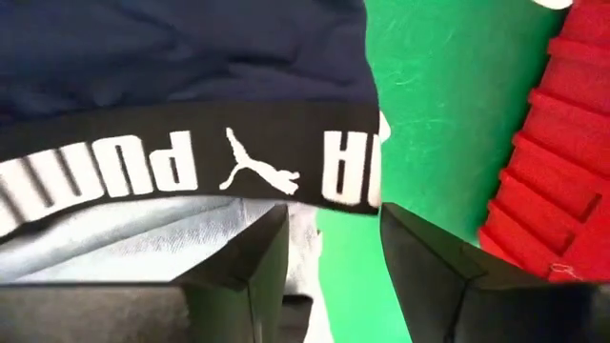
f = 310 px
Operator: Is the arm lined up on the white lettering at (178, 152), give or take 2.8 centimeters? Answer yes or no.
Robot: No.
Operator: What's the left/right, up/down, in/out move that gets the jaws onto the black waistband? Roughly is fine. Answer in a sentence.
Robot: 2 centimeters to the left, 0 centimeters up and 4 centimeters forward to get there.
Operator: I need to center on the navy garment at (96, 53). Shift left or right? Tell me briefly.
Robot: Confirmed: left.
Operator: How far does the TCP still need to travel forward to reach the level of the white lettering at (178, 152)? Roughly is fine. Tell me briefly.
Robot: Something like 4 centimeters.
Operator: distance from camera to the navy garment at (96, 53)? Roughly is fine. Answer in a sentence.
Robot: That's 12 centimeters.
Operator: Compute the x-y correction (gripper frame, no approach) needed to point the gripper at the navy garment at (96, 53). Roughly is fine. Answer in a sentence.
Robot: To center the navy garment at (96, 53) on the tool axis, the gripper moves 9 centimeters to the left and 6 centimeters up.
